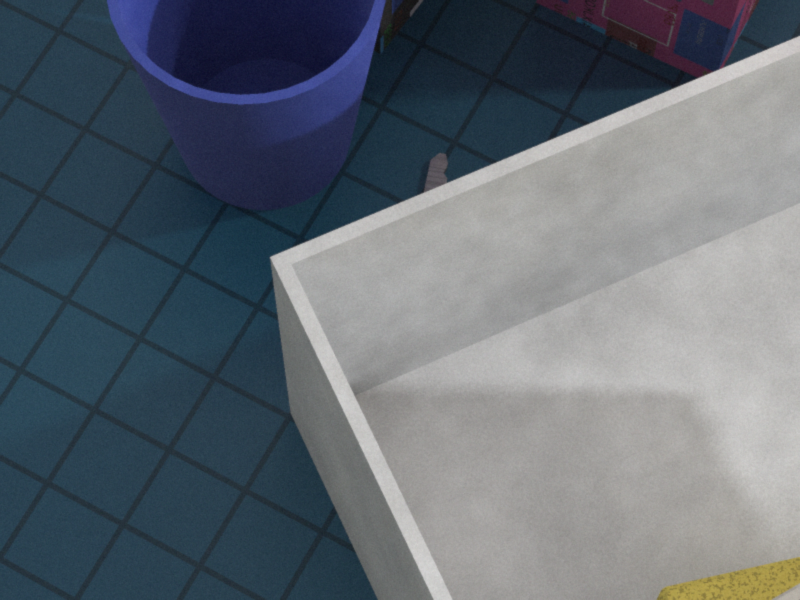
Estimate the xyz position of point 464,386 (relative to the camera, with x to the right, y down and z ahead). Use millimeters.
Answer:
(20, 27, 639)

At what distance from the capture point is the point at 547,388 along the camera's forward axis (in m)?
0.639

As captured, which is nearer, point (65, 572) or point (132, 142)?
point (65, 572)

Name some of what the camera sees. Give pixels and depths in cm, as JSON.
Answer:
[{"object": "cup", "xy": [254, 57], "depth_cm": 68.0}]

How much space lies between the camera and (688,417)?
636mm

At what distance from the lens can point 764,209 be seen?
0.653m

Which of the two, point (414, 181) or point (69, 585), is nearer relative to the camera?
point (69, 585)

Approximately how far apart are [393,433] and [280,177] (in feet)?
0.280

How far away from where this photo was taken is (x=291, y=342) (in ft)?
1.835

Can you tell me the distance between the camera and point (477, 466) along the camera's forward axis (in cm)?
62.9

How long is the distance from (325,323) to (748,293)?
15.1cm

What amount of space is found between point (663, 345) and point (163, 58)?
0.584ft

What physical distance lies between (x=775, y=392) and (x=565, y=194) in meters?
0.115

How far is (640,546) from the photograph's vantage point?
620mm

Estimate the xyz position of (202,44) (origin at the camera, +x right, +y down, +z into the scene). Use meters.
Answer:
(-0.063, -0.081, 0.661)

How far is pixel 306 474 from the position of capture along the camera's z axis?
24.85 inches

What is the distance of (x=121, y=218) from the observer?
0.663 metres
